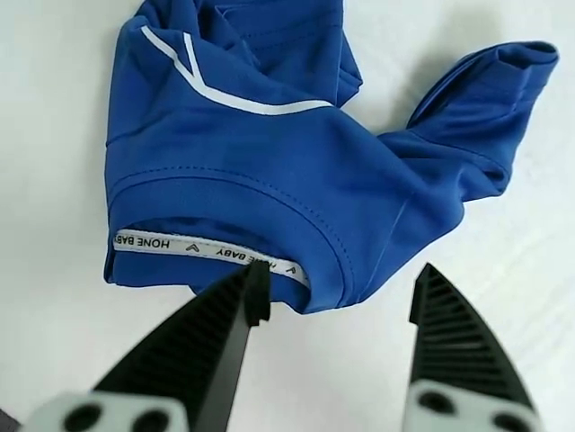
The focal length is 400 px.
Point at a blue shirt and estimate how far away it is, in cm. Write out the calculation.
Pixel: (269, 163)
Edge pixels: (108, 123), (506, 185)
Apparent size = √((506 − 108)² + (185 − 123)²) = 403 px
Real size ≈ 17.9 cm
Depth = focal length × real size ÷ apparent size = 400 × 17.9 ÷ 403 = 17.8 cm
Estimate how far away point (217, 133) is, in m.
0.17
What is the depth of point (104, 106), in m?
0.21
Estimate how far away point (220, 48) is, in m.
0.17
